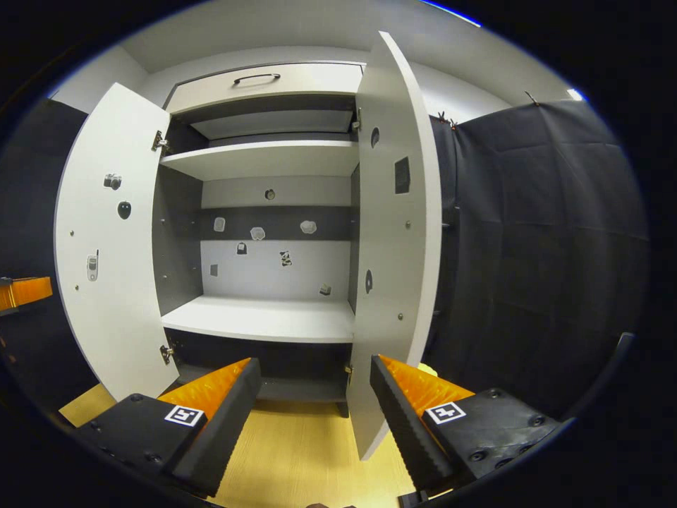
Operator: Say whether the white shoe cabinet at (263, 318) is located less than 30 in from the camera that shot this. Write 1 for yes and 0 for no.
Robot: 1
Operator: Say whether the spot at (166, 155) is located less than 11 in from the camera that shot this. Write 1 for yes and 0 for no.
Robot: 0
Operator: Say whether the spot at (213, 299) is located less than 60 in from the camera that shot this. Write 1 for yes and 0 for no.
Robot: 1
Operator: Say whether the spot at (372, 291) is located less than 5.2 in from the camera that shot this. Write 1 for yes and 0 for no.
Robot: 0
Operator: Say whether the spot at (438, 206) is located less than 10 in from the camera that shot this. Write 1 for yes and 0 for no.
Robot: 1
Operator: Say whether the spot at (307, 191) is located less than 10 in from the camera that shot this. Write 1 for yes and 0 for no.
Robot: 0
